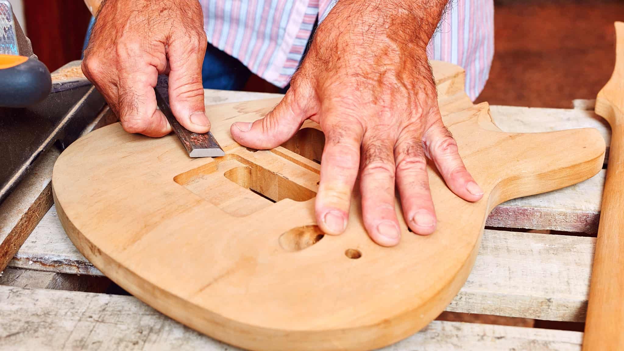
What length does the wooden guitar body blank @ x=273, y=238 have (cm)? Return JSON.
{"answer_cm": 38.2}

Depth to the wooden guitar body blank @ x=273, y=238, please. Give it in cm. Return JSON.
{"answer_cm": 56.2}

